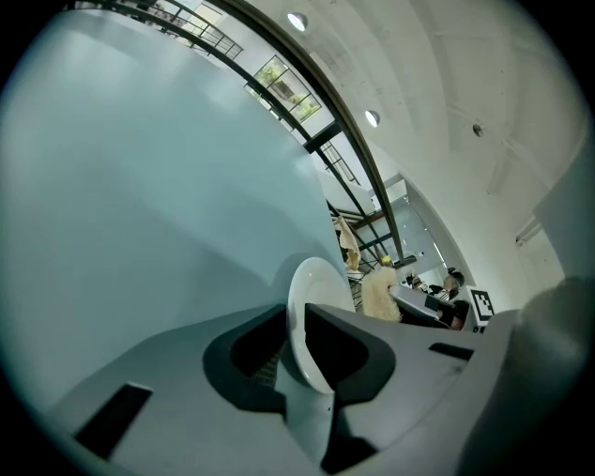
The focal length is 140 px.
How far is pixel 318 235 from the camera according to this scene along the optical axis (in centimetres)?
26.0

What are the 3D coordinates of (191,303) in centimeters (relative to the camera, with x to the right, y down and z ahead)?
(-6.3, 3.9, 7.0)

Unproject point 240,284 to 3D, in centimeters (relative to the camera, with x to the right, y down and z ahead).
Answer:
(-4.4, 3.6, 10.3)

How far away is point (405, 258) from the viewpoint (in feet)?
8.31

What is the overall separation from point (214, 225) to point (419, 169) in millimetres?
4560

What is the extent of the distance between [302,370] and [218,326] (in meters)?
0.09

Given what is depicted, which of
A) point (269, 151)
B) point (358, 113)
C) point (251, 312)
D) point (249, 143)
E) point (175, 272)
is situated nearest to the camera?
point (175, 272)

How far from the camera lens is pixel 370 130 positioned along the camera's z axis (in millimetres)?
3985

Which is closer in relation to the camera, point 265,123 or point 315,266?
point 315,266

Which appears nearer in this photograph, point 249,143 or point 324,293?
point 324,293

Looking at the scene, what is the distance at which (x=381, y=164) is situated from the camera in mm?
3651

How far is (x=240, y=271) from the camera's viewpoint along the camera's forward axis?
109mm

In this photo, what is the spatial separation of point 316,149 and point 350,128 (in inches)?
8.04

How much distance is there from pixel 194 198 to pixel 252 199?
6.9 cm

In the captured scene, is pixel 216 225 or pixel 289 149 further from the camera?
pixel 289 149

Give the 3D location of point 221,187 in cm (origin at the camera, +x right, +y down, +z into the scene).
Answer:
(-7.7, -5.1, 13.0)

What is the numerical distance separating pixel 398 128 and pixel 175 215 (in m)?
5.65

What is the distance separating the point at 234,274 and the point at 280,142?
0.38 metres

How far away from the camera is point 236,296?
3.78 inches

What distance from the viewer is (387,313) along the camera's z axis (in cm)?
16.7

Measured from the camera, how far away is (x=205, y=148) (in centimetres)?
13.1

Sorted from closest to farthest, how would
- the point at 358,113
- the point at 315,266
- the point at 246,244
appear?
the point at 246,244 → the point at 315,266 → the point at 358,113

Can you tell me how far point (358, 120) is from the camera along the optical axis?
4.37 m
